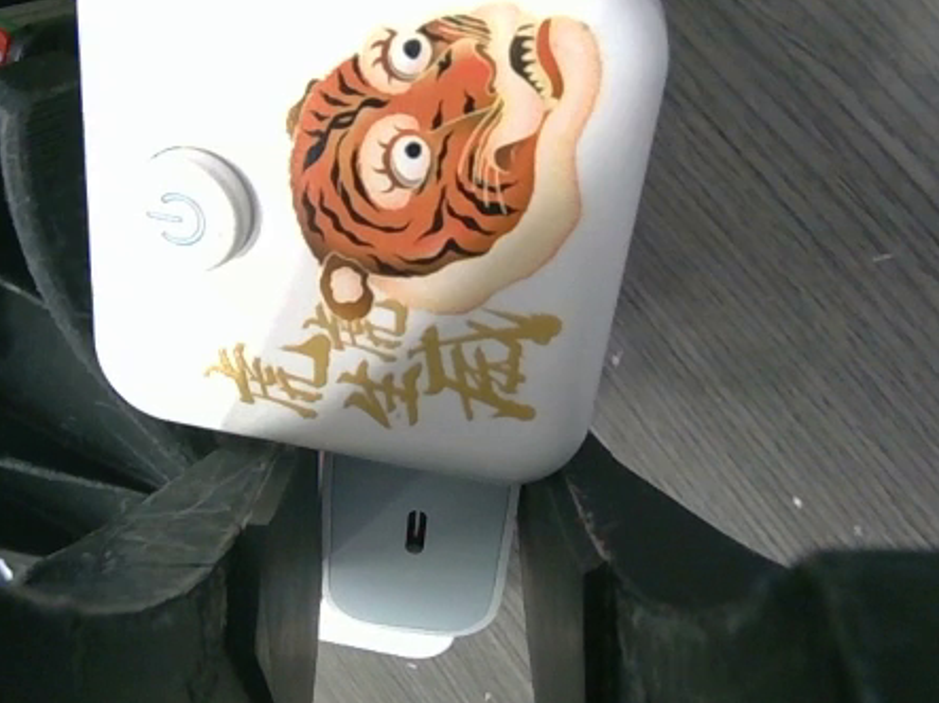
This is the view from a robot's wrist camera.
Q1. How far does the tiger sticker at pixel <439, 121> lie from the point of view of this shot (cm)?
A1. 8.4 centimeters

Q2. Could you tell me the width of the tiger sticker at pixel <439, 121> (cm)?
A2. 2.7 centimeters

